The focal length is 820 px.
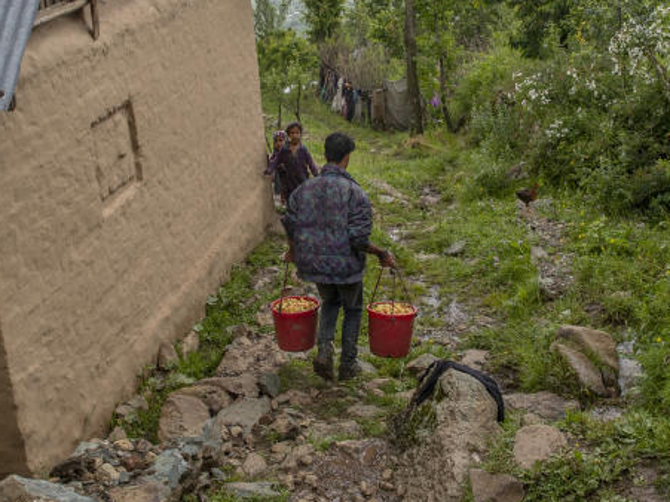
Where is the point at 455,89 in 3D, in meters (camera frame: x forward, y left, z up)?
(17.58, -2.64, 3.52)

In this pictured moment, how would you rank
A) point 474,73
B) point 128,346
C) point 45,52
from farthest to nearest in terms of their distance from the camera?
1. point 474,73
2. point 128,346
3. point 45,52

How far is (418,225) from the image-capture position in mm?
10862

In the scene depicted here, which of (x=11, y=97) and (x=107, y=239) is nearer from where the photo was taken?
(x=11, y=97)

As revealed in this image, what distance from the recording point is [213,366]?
6932 mm

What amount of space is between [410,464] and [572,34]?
382 inches

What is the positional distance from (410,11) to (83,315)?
43.5 feet

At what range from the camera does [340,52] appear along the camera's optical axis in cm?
2338

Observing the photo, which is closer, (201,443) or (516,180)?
(201,443)

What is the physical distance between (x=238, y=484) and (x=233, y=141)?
4643mm

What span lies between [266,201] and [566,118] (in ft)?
14.0

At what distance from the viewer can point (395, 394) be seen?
624 cm

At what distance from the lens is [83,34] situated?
18.8 feet

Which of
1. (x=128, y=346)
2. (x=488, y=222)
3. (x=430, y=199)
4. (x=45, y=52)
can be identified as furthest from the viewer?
(x=430, y=199)

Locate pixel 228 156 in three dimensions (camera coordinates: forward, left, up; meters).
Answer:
(8.76, 1.10, 1.00)

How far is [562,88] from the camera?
455 inches

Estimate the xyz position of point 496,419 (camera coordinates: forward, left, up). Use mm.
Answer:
(5280, -1056, -1090)

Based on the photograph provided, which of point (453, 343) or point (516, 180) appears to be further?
point (516, 180)

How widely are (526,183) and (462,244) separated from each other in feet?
7.44

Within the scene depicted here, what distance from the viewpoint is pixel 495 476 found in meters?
4.64

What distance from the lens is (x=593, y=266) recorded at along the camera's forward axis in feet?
24.7

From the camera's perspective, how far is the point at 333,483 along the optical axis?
5200 millimetres

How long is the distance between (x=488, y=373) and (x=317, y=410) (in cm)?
132
